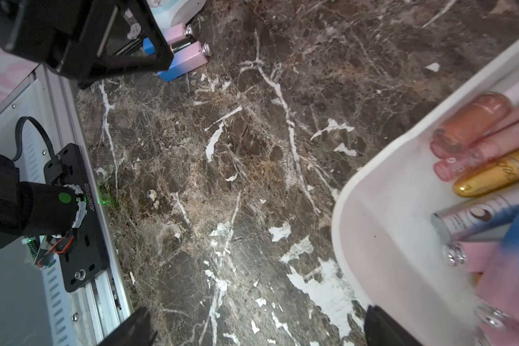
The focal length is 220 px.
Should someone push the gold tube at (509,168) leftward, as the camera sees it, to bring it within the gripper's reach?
Yes
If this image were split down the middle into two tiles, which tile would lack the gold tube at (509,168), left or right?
Left
